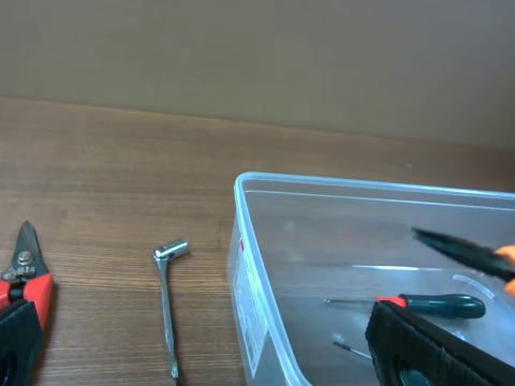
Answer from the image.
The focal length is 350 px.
**Question:** Should someone push the pliers near <510, 263> rightward, as the camera sees it, to bring it within the gripper's reach?
**Answer:** No.

**Question:** Suppose the wrench near <176, 248> gets towed away from the screwdriver near <453, 306>. Which side of the wrench near <176, 248> is at the front, left or right?
**Answer:** Left.

**Question:** If you nudge a selection box from the wrench near <176, 248> to the pliers near <510, 263> on this image using arrow keys, do you press right or left?
**Answer:** Right.

**Question:** If this scene were split into depth-ordered layers for compositing, would the layer for the wrench near <176, 248> sit below the layer for the pliers near <510, 263>?
**Answer:** Yes.

**Question:** Should a centred tool travel away from or towards the right side of the frame to grab the screwdriver near <453, 306>?
**Answer:** Towards.

